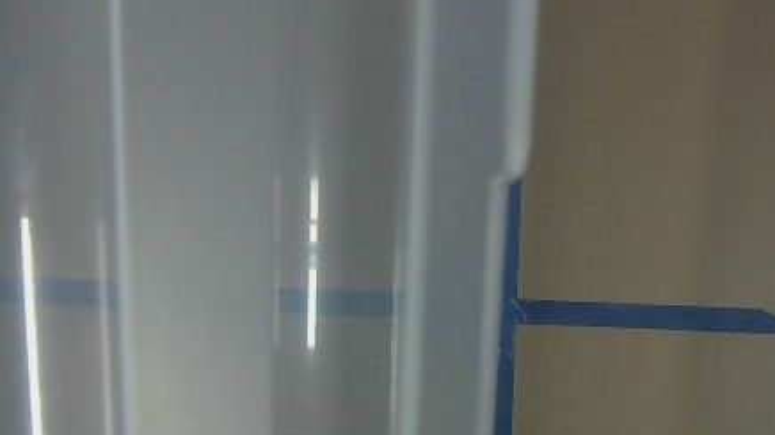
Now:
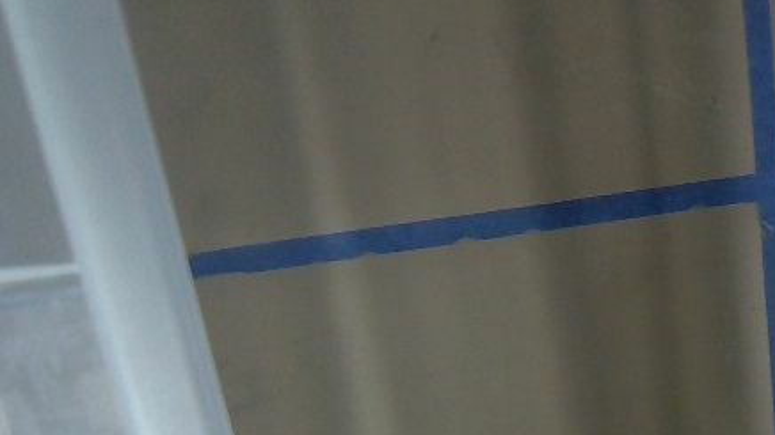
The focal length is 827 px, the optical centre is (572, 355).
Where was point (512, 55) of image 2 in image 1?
[271, 144]
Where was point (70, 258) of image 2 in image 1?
out of view
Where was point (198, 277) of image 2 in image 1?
out of view
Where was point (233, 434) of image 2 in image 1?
out of view
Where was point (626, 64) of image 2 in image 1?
[379, 172]
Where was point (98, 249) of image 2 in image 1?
out of view
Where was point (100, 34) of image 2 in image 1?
out of view
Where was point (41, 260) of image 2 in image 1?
out of view
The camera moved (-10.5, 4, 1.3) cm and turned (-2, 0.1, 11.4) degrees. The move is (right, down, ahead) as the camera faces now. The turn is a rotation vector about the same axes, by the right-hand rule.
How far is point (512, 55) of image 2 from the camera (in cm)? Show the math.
Match in image 1: (271, 144)
Lens distortion: small
Without the rotation = (271, 144) rotated by (2, -0.1, -11.4) degrees = (228, 178)
Parallax in x = 228 - 512 = -284 px
Pixels from centre = 228 - 572 = -344 px
Depth = (focal length * move right - pixels from centre * move ahead) / parallax = (827 * (-10.5) - (-344) * 1.3) / (-284) = (-8683.5 - (-447.2)) / (-284) = -8236.3 / (-284) = 29.0 cm
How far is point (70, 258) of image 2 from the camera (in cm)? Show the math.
Match in image 1: out of view, so can't triangulate
Depth by eye ~ 29.3 cm
